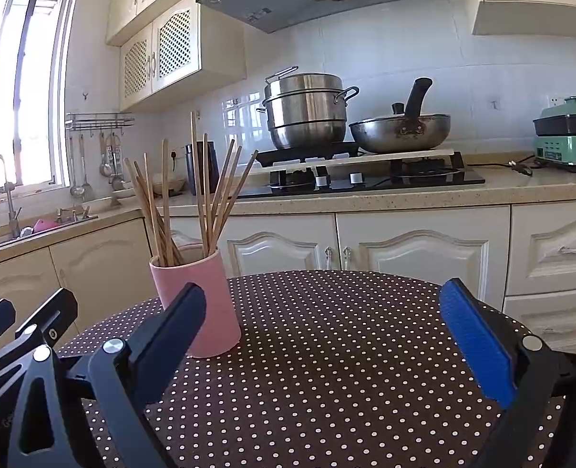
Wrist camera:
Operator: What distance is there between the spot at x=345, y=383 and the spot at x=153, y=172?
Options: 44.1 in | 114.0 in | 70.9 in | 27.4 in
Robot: 70.9 in
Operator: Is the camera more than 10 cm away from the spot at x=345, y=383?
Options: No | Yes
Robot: Yes
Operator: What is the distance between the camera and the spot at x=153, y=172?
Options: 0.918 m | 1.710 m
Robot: 1.710 m
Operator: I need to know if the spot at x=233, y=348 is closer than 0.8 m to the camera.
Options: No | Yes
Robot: Yes
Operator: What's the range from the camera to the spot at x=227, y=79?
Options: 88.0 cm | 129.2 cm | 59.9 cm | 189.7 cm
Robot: 129.2 cm
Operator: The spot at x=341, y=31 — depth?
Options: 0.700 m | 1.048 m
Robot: 1.048 m
